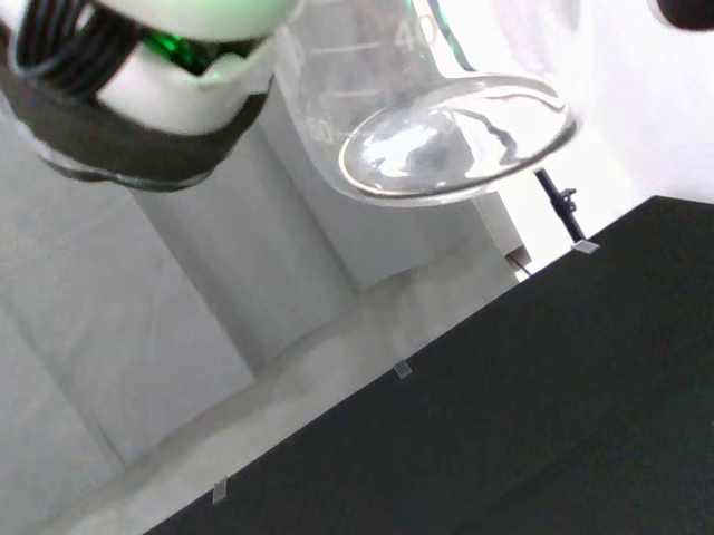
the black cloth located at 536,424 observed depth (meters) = 0.621
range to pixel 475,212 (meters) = 1.201
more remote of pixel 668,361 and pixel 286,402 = pixel 286,402
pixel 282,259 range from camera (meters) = 1.120
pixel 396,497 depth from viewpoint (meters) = 0.638
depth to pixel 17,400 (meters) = 1.050
